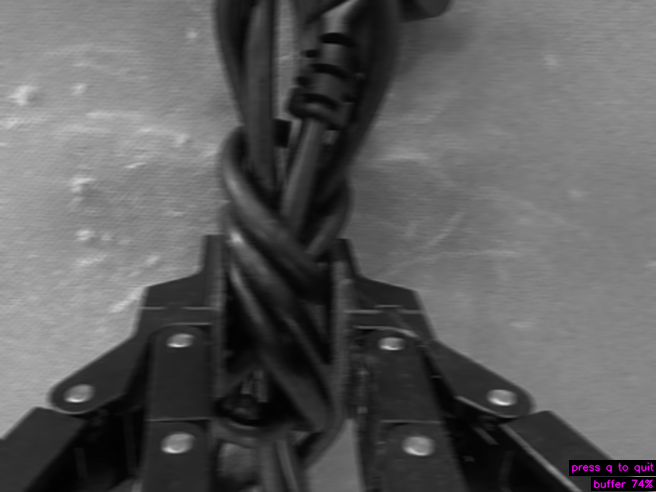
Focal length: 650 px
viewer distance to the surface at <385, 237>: 181 mm
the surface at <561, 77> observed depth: 176 mm
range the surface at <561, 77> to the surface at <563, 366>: 79 mm
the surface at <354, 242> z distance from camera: 181 mm
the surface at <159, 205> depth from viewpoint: 174 mm
